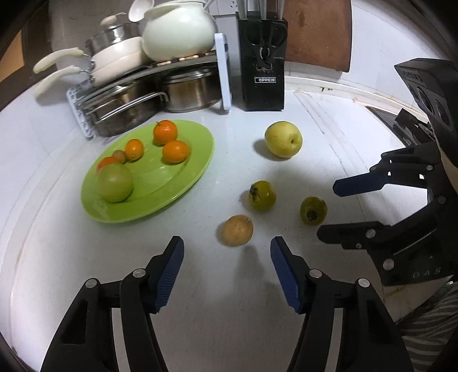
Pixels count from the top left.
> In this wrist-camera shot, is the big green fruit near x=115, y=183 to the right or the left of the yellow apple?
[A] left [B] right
A
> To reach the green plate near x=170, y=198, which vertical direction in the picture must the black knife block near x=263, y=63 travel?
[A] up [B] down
B
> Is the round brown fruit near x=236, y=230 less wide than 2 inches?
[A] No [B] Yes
B
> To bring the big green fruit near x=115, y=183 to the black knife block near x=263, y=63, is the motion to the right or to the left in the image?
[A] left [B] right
B
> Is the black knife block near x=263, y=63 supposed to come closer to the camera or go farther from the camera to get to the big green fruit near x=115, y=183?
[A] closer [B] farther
A
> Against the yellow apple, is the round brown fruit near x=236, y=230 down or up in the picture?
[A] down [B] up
A
